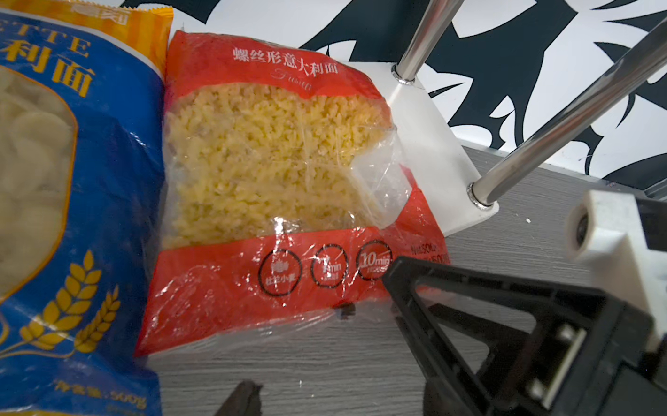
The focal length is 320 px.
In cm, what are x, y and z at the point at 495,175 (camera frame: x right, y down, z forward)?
(14.8, -2.7, 28.7)

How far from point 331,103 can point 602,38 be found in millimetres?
403

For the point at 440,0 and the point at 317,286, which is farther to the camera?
the point at 440,0

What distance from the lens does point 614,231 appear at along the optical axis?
0.137m

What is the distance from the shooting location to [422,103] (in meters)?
0.357

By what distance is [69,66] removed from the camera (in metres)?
0.163

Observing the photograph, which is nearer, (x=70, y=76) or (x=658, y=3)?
(x=70, y=76)

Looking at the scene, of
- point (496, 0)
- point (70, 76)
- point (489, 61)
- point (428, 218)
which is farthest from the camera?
point (489, 61)

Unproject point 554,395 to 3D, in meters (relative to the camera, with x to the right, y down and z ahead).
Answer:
(0.069, 0.055, 0.095)

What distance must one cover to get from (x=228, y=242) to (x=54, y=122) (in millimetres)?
94

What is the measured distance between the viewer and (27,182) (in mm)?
131

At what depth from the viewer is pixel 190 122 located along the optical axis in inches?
6.81

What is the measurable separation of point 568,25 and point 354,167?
1.192 feet

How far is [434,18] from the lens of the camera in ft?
1.031

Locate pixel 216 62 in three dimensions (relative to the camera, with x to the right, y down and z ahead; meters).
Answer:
(-0.070, -0.082, 0.195)

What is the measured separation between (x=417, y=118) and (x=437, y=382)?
0.293m

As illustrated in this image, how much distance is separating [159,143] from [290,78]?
0.090 m

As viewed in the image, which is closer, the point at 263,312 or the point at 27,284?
the point at 27,284

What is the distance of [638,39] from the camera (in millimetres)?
400

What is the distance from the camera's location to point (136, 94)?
184mm

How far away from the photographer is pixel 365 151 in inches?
8.62

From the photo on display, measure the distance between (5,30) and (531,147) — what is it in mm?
337

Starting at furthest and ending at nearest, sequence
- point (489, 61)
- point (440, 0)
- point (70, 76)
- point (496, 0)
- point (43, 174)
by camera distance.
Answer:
point (489, 61) > point (496, 0) > point (440, 0) > point (70, 76) > point (43, 174)
